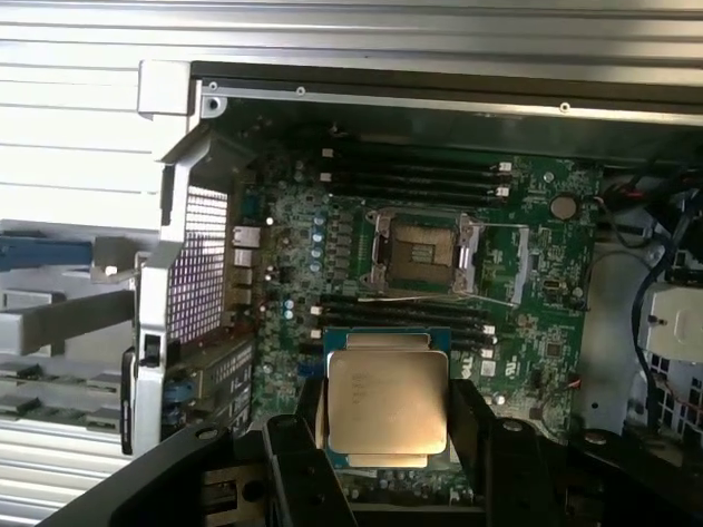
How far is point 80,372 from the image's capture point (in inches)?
17.51

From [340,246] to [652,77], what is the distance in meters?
0.305

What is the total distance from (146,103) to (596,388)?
417 mm

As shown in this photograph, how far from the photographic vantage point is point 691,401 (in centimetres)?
32.2

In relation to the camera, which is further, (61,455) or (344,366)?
(61,455)

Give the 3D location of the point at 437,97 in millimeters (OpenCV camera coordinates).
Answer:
(45, -88, 231)

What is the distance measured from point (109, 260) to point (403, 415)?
373mm

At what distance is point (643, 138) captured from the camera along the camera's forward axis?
266mm

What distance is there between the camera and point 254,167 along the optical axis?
0.396m

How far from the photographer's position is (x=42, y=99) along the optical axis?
44.3 centimetres

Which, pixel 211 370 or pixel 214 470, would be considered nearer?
pixel 214 470

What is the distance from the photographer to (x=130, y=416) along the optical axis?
14.24 inches

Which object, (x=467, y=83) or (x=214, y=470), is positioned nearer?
(x=214, y=470)

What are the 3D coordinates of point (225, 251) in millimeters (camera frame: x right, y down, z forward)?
(-105, -10, 367)

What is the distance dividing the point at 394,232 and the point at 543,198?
0.422 ft

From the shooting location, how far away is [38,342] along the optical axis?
0.311 meters

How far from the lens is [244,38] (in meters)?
0.413
